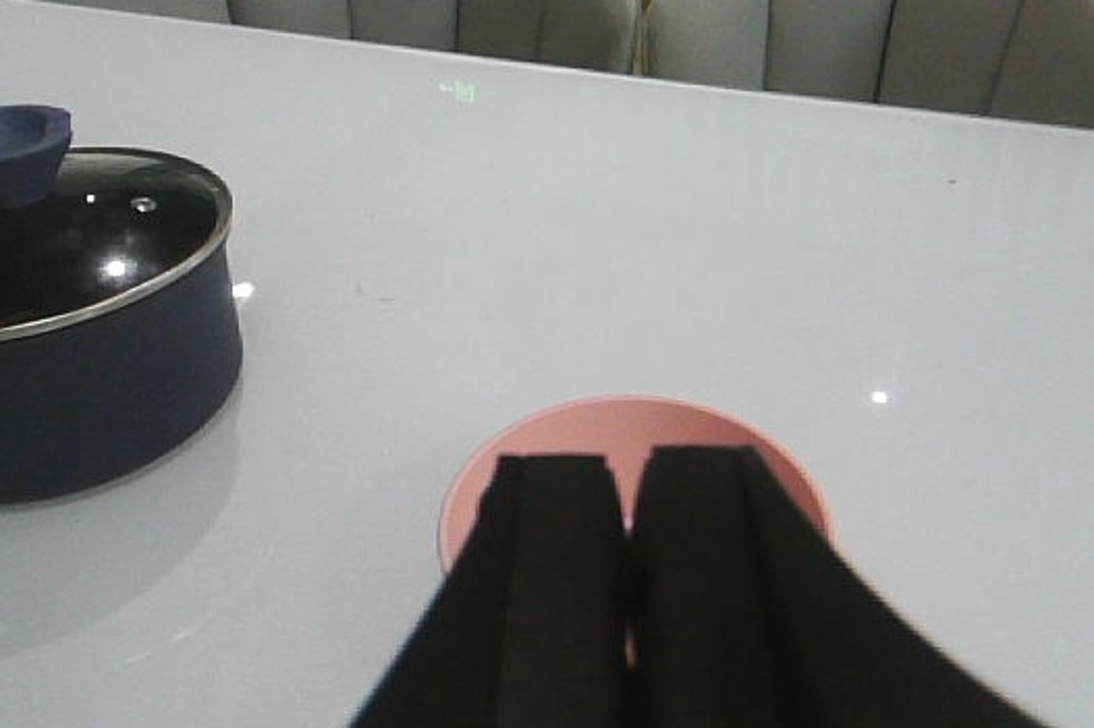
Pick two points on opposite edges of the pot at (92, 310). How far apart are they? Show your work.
True size ≈ 16.0 cm
Edges: (93, 150), (93, 484)
Size in pixels = 484 − 150 = 334 px
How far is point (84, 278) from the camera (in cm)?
41.3
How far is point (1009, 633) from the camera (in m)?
0.39
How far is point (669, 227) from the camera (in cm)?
65.9
